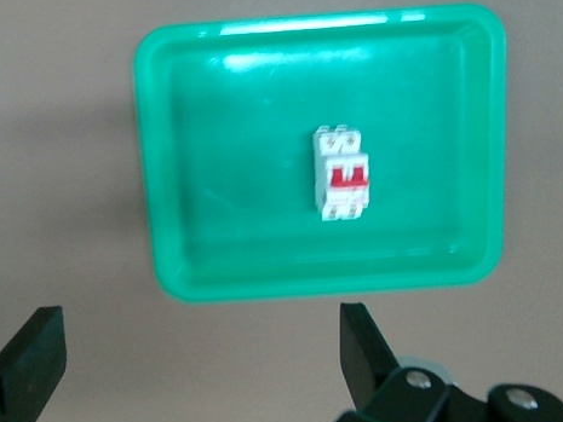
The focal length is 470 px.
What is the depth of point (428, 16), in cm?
41.1
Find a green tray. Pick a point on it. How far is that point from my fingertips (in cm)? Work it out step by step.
Where the fingertips would meet: at (202, 312), depth ≈ 16.4 cm
Green tray: at (236, 94), depth ≈ 45.2 cm
Ahead = object depth - fingertip depth = 45.2 - 16.4 = 28.8 cm
Right of the fingertips ≈ 1.4 cm
Down from the fingertips ≈ -10.5 cm
Straight-line distance = √(ahead² + right² + down²) = √(28.8² + 1.4² + (-10.5)²) = 30.7 cm
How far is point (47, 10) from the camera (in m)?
0.441
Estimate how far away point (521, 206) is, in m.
0.466
